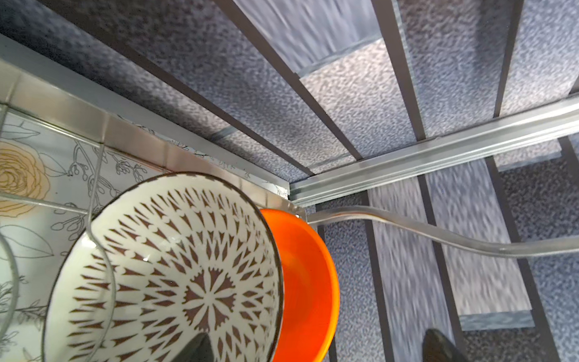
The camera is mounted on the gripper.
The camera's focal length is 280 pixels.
<question>depth from camera for the spot at 313,355
Tell me briefly.</question>
<answer>The spot at 313,355 appears at a camera distance of 16.3cm.</answer>
<question>Quick check: how far is the spot at 344,83 from the spot at 246,237? Tell me briefly.</question>
<answer>distance from the spot at 344,83 to the spot at 246,237 is roughly 19.0cm</answer>
<question>What's the distance from my viewpoint to the spot at 44,232? Tell me briefly.</question>
<answer>Along the camera's viewing axis, the spot at 44,232 is 17.2cm out.</answer>
